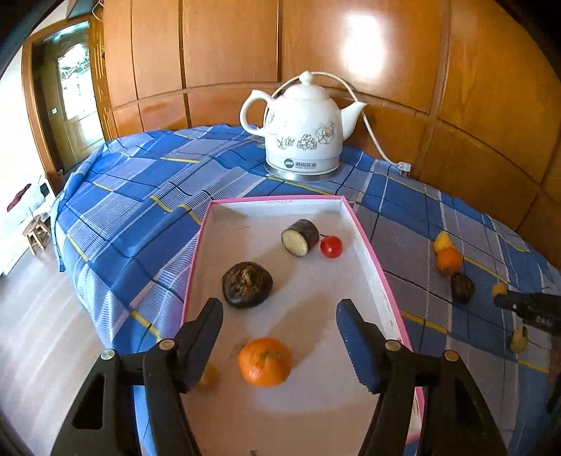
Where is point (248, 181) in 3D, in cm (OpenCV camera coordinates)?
(-5.4, -11.2, 37.0)

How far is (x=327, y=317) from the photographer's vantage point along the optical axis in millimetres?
196

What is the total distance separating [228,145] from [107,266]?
1.325 feet

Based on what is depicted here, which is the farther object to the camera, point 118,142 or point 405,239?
point 118,142

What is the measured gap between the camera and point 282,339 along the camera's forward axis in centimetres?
18.1

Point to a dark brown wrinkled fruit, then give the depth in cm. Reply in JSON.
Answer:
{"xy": [247, 285], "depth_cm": 19.3}

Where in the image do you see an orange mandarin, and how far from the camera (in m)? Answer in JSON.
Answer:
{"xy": [265, 361], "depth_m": 0.134}

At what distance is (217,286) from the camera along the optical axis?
0.218m

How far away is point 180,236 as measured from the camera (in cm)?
26.6

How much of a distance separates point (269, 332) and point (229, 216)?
0.169 meters

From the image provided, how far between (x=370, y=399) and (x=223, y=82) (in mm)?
765

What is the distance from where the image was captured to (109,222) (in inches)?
11.81

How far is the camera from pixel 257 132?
0.373 metres

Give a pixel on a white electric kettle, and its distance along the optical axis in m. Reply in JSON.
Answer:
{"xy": [303, 130], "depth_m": 0.312}

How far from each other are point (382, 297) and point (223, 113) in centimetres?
67.6

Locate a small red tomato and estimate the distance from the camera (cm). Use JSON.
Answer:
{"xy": [330, 246], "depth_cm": 23.7}

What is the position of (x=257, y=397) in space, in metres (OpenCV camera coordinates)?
(-0.018, 0.124, 0.143)

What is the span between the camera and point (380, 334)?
8.0 centimetres

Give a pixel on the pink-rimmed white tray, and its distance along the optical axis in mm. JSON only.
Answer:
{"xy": [372, 253], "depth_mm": 217}

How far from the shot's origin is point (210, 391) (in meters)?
0.143

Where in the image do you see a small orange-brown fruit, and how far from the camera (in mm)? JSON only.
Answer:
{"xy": [209, 376], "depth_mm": 140}

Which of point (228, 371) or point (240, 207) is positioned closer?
point (228, 371)
